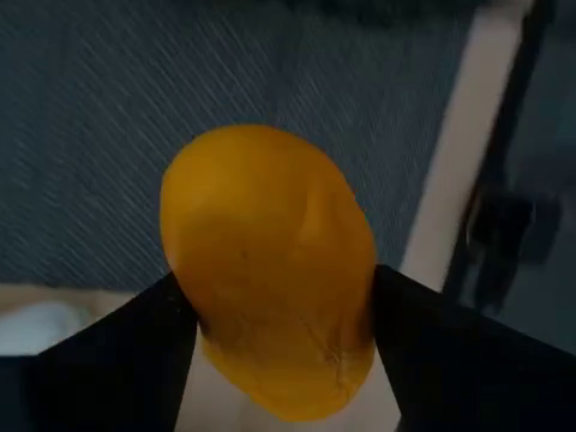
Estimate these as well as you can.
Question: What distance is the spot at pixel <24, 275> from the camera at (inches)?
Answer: The camera is 8.7 inches from the spot at pixel <24, 275>.

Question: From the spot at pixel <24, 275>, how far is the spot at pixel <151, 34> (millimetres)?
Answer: Roughly 161 millimetres in a straight line.

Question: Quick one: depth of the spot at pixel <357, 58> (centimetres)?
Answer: Maybe 25.4 centimetres.

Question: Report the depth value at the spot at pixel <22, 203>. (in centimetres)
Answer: Looks like 21.0 centimetres.

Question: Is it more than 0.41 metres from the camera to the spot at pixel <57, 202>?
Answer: No

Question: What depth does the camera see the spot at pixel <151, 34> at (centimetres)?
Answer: I'd estimate 21.0 centimetres.

